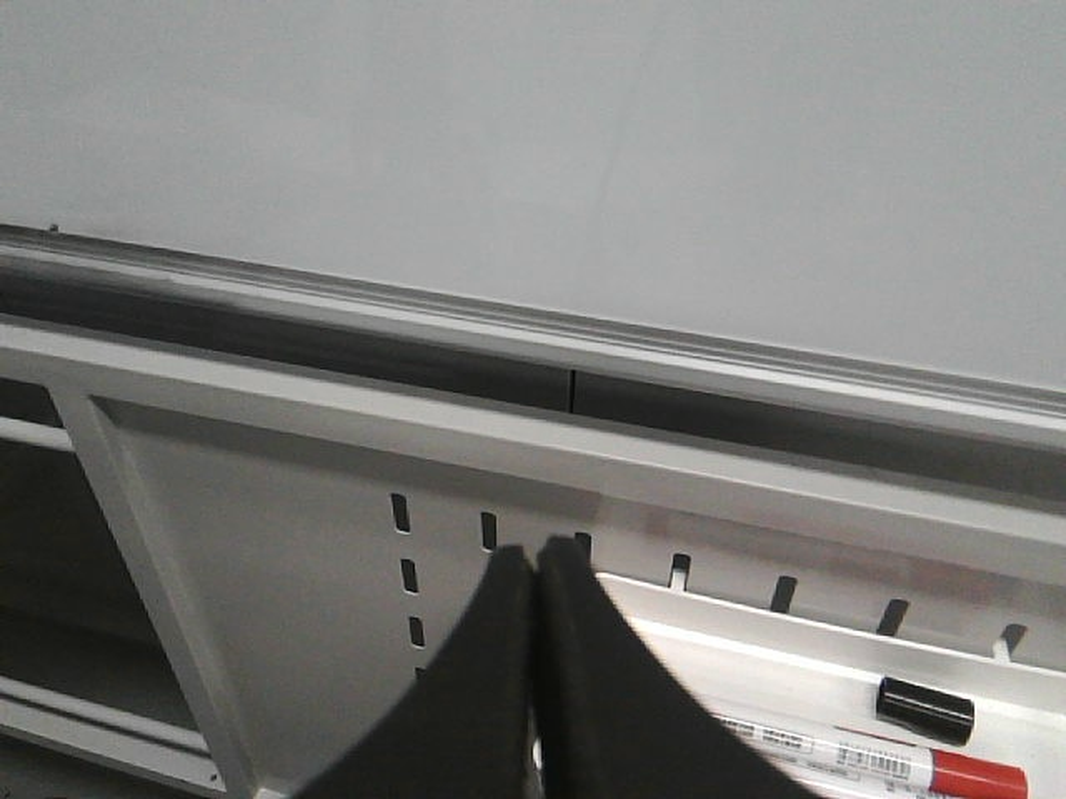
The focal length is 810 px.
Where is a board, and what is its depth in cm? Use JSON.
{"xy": [583, 150], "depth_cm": 23.2}
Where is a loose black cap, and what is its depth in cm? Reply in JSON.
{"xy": [925, 708], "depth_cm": 31.3}
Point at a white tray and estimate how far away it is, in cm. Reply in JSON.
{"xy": [800, 668], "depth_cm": 33.2}
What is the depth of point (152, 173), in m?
0.275
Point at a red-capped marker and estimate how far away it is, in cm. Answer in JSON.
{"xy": [866, 758], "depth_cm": 29.9}
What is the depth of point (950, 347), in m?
0.238
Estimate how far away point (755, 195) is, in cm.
22.6
